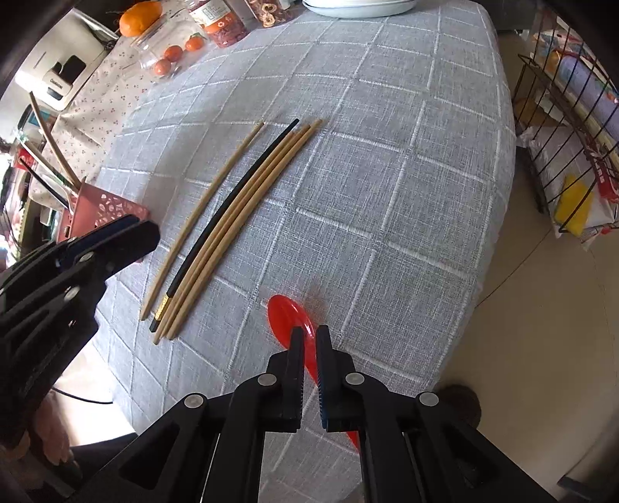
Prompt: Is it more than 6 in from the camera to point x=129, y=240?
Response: nope

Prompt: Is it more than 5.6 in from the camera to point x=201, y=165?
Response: yep

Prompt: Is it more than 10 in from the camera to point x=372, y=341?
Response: nope

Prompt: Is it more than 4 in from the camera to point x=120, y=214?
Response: yep

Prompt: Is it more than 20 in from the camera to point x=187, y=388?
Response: nope

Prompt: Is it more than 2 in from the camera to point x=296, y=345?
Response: yep

